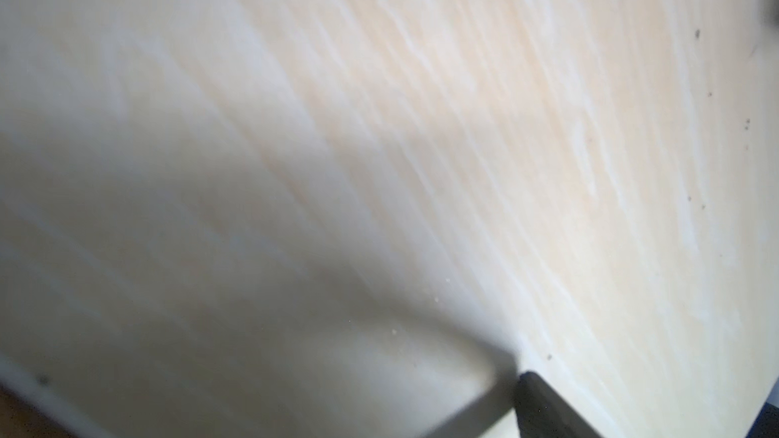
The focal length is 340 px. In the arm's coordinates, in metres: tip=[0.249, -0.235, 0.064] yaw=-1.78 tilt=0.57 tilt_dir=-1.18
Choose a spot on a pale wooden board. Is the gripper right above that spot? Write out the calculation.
Pale wooden board: pixel (281, 140)
Spot straight below the gripper: (373, 389)
Offset right in the picture ≈ -0.027 m
Offset up in the picture ≈ 0.065 m
Picture right, in the arm's axes = (cos(yaw), sin(yaw)) = (cos(-1.78), sin(-1.78)) = (-0.208, -0.978)
Picture up, in the arm's axes = (-sin(yaw), cos(yaw)) = (0.978, -0.208)
Move = offset right × picture right + offset up × picture up = -0.027 × (-0.208, -0.978) + 0.065 × (0.978, -0.208) = (0.069, 0.013) m
Goal = tip + move = (0.249, -0.235) + (0.069, 0.013) = (0.318, -0.222) m
Length of the move = √(0.069² + 0.013²) = 0.070 m
Lined up (within 0.02 m)? 0.070 ≥ 0.02, so no
